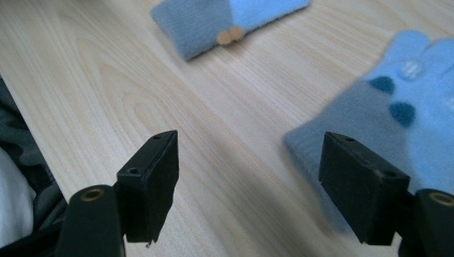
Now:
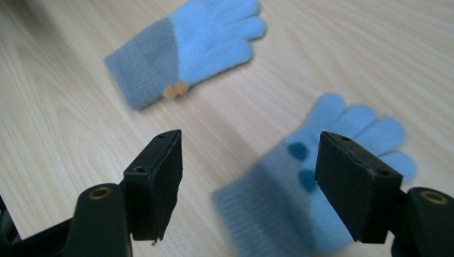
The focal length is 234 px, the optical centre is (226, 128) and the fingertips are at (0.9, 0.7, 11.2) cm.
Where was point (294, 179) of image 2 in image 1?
[385, 113]
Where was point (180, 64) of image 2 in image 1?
[233, 10]
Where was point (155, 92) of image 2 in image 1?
[209, 38]
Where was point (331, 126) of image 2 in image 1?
[418, 60]
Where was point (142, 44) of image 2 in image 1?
out of view
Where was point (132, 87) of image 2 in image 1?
[183, 32]
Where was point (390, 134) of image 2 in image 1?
out of view
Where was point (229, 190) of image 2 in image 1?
[307, 128]
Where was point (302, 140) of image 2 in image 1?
[385, 75]
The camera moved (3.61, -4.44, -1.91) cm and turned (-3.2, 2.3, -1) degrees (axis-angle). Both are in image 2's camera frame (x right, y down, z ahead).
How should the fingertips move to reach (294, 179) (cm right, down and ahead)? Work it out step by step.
In image 1: (385, 113)
Lens distortion: small
Without the rotation = (385, 113) rotated by (3.2, -2.3, 1) degrees = (373, 103)
Disparity in x = 373 − 294 = 79 px
Pixels from centre = 373 − 226 = 147 px
Depth = (focal length × move right − pixels from centre × move ahead) ÷ disparity = (234 × 3.61 − 147 × (-1.91)) ÷ 79 = (844.74 − (-280.77)) ÷ 79 = 1125.51 ÷ 79 = 14.2 cm
Right of the camera = (x − centre x) × depth ÷ focal length = (294 − 226) × 14.2 ÷ 234 = 4.1 cm
Down from the camera = (y − centre y) × depth ÷ focal length = (179 − 128) × 14.2 ÷ 234 = 3.1 cm
From the fingertips = (right, down, depth) − fingertips = (4.1, 3.1, 14.2) − (0.9, 0.7, 11.2) = (3.2, 2.4, 3.0) cm
Between the fingers? no
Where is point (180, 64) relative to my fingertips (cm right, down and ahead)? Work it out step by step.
In image 1: (233, 10)
Lens distortion: small
Without the rotation = (233, 10) rotated by (3.2, -2.3, 1) degrees = (226, -7)
Disparity in y = -7 − 64 = -71 px
Pixels from centre = -7 − 128 = -135 px
Depth = (focal length × move down − pixels from centre × move ahead) ÷ disparity = (234 × (-4.44) − (-135) × (-1.91)) ÷ (-71) = (-1038.96 − 257.85) ÷ (-71) = -1296.81 ÷ (-71) = 18.3 cm
Right of the camera = (x − centre x) × depth ÷ focal length = (180 − 226) × 18.3 ÷ 234 = -3.6 cm
Down from the camera = (y − centre y) × depth ÷ focal length = (64 − 128) × 18.3 ÷ 234 = -5.0 cm
From the fingertips = (right, down, depth) − fingertips = (-3.6, -5.0, 18.3) − (0.9, 0.7, 11.2) = (-4.5, -5.7, 7.1) cm
Between the fingers? no
